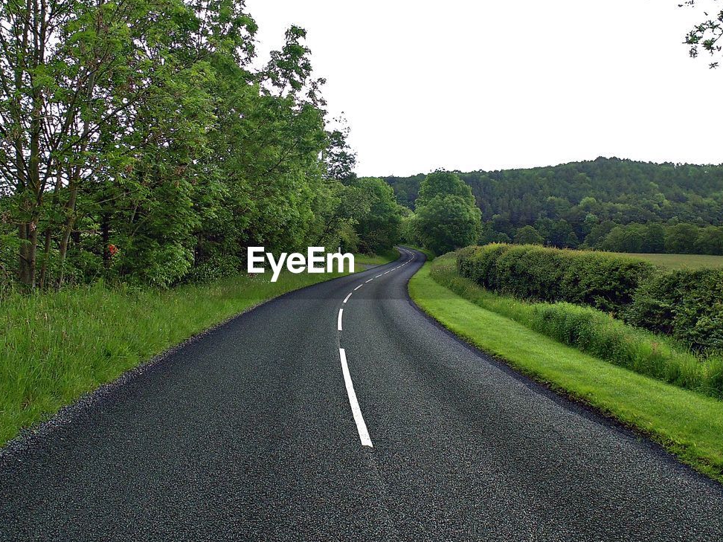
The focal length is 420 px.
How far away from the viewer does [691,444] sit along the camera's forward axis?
502 cm

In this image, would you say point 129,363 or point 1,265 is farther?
point 1,265

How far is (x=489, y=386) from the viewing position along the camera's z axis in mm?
7316

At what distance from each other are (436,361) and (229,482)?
18.6 ft

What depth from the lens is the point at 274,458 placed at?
176 inches

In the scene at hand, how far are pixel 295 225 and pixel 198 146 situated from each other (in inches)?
642

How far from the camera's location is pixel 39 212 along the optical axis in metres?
9.38

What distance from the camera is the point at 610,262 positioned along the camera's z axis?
1378 centimetres

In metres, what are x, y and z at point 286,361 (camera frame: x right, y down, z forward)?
(-1.50, 1.79, 8.49)

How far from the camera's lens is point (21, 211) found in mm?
9074

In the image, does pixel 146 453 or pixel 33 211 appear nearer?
pixel 146 453

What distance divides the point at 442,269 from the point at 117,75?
2822cm

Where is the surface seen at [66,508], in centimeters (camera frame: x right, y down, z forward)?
(-236, 190, 347)

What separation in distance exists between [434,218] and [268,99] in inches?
1951

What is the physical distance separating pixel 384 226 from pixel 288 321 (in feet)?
190

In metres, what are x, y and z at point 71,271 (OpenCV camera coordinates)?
(-7.30, 0.01, 10.72)

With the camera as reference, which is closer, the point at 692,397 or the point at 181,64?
the point at 692,397

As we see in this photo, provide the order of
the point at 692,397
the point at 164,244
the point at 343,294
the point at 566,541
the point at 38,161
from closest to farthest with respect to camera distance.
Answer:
the point at 566,541 < the point at 692,397 < the point at 38,161 < the point at 164,244 < the point at 343,294

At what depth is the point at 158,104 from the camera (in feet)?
33.0

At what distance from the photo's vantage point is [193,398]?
20.2 feet

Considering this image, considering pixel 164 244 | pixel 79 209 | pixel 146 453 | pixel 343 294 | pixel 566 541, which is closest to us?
pixel 566 541

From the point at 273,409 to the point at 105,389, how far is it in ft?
8.73

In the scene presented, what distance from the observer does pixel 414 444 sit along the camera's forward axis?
4.95 meters
